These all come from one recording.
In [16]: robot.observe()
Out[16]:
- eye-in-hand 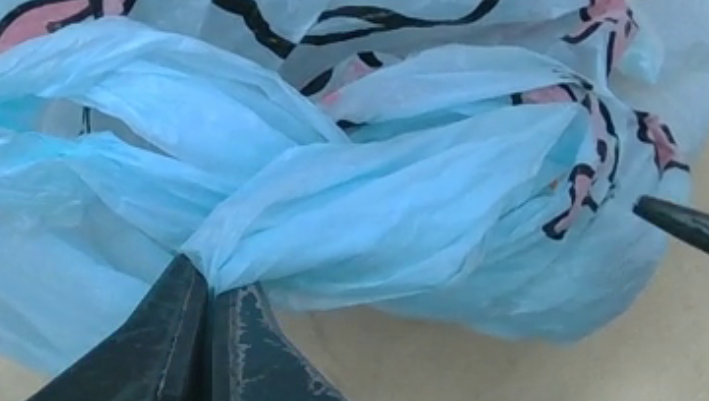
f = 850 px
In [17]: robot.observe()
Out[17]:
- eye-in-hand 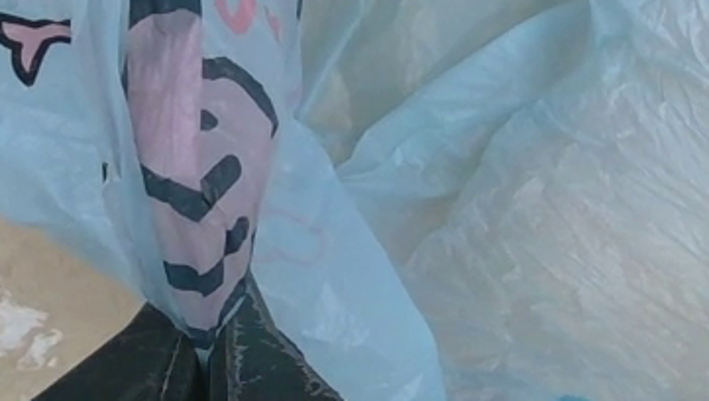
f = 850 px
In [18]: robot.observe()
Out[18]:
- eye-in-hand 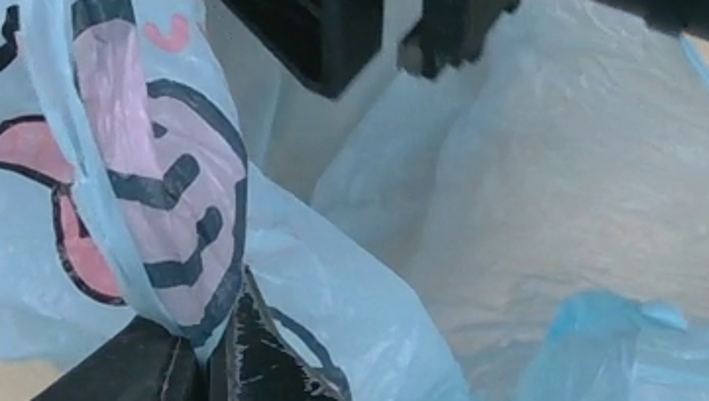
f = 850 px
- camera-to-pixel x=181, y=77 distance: 10.4 centimetres
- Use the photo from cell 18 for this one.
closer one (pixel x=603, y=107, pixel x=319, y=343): Pixel x=319, y=343
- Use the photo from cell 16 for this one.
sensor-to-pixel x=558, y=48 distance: 24.5 centimetres
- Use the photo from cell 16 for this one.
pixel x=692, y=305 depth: 39.2 centimetres
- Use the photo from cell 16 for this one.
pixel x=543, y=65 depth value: 20.8 centimetres
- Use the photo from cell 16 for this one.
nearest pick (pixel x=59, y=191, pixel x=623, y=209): Pixel x=59, y=191
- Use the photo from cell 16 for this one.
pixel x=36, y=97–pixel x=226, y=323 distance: 6.6 centimetres
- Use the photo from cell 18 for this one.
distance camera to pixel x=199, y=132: 10.2 centimetres
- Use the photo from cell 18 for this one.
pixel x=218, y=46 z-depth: 31.8 centimetres
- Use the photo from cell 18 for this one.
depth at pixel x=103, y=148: 9.7 centimetres
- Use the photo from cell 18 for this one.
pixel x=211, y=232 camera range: 10.2 centimetres
